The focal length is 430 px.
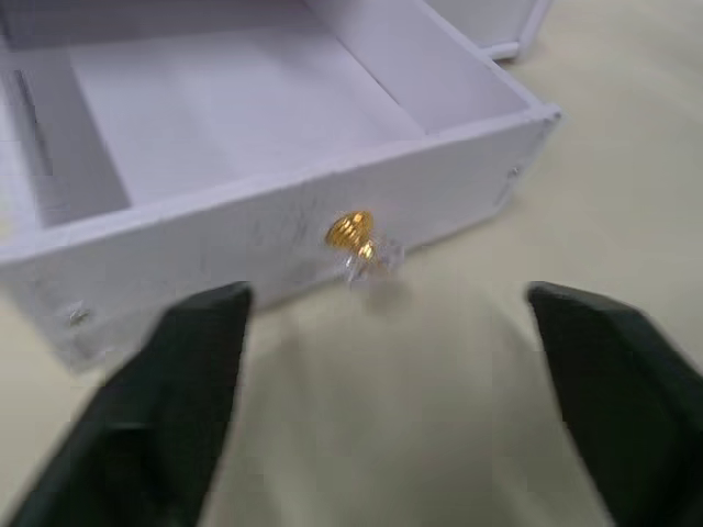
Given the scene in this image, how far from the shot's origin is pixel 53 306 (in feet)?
0.295

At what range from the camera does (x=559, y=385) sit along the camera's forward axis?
0.289 ft

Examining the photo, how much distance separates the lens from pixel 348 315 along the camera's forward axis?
0.140 m

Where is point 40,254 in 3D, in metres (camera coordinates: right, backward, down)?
(-0.057, -0.079, -0.001)

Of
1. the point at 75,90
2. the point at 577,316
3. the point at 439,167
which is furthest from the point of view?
the point at 75,90

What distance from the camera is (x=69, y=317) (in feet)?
0.311

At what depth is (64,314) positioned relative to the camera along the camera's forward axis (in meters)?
0.093

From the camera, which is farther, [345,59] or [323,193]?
[345,59]

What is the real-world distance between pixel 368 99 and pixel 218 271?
4.97 inches

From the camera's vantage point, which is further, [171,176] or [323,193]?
[171,176]

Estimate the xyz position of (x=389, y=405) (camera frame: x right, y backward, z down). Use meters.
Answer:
(0.011, -0.123, 0.041)

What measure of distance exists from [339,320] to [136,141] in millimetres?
99

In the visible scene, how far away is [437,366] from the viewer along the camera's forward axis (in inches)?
5.19

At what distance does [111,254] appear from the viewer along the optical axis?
0.086 metres

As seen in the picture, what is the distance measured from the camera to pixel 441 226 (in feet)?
0.502

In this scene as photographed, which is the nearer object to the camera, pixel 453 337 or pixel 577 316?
pixel 577 316

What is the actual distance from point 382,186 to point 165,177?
0.078 meters

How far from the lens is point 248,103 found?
18.0 centimetres

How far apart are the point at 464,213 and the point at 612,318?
0.087m

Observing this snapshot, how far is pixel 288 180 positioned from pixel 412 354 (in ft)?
0.224

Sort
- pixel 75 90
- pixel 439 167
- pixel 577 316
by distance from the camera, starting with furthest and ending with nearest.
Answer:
1. pixel 75 90
2. pixel 439 167
3. pixel 577 316

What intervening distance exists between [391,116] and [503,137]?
3.02 inches

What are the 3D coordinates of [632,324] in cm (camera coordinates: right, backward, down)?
(4.7, -7.1, 1.0)
